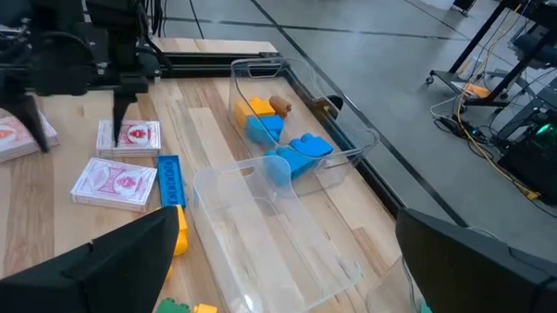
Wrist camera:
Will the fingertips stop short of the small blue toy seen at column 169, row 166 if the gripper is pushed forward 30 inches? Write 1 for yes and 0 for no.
0

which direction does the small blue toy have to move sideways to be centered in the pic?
right

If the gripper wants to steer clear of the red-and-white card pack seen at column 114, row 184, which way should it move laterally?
right

